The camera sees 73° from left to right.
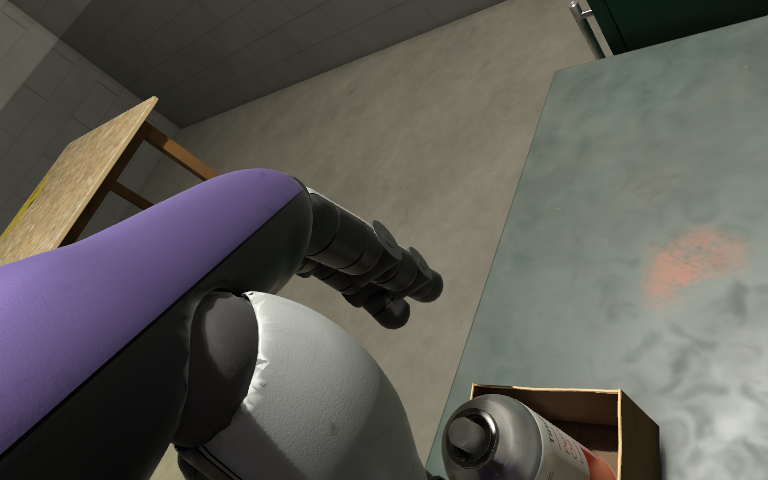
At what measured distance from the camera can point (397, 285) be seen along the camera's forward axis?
30.6 cm

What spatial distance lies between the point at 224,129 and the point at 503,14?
2.60 meters

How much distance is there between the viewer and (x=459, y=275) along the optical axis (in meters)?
1.71

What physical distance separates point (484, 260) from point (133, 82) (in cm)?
418.6

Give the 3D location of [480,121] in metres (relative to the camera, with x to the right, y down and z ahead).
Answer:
(0.389, -0.478, 2.081)

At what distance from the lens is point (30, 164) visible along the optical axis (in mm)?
4272

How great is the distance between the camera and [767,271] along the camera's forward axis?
380 mm

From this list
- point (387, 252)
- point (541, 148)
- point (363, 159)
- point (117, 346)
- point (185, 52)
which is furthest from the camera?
point (185, 52)

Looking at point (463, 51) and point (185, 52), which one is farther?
point (185, 52)

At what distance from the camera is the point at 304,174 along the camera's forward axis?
2.85 m

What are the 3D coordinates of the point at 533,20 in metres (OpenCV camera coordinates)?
(0.642, -0.942, 2.216)

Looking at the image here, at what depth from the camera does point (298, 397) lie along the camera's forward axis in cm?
12.5

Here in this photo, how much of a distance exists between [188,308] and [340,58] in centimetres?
336.6

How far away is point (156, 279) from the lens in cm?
11.6

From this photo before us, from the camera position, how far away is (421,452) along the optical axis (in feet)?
4.76

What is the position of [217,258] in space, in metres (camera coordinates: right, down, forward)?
(-0.044, 0.005, 0.138)

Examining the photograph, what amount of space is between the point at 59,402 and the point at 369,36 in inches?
124.22

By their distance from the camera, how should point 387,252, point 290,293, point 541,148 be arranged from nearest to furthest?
1. point 387,252
2. point 541,148
3. point 290,293

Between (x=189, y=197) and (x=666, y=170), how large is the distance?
0.46 m

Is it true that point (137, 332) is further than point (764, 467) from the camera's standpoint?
No

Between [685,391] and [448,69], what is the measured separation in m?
2.28

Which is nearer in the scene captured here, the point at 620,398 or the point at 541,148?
the point at 620,398

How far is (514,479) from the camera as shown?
10.90 inches
